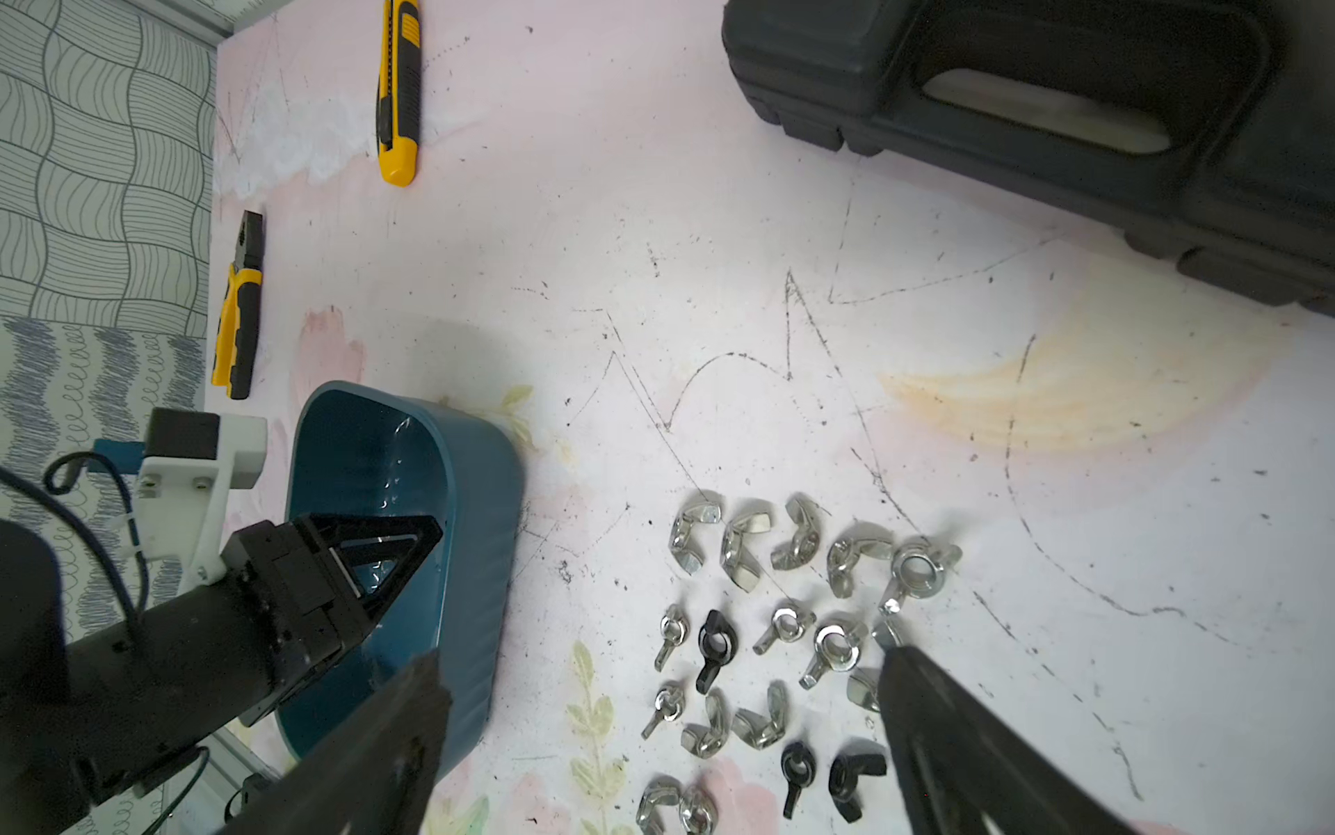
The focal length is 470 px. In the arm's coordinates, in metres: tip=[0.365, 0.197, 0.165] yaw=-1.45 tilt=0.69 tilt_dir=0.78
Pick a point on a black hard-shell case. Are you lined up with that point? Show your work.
Black hard-shell case: at (1083, 108)
Where the gripper would land, going straight down: (794, 546)
Error right in the picture ≈ 0.109 m
Error up in the picture ≈ 0.164 m
Picture right, in the arm's axes = (cos(yaw), sin(yaw)) = (cos(-1.45), sin(-1.45)) = (0.121, -0.993)
Picture up, in the arm's axes = (-sin(yaw), cos(yaw)) = (0.993, 0.121)
Move = error right × picture right + error up × picture up = 0.109 × (0.121, -0.993) + 0.164 × (0.993, 0.121) = (0.176, -0.088) m
Goal = tip + move = (0.365, 0.197) + (0.176, -0.088) = (0.541, 0.109) m
Distance to move = √(0.176² + (-0.088)²) = 0.197 m
Lined up (within 0.02 m)? 0.197 ≥ 0.02, so no
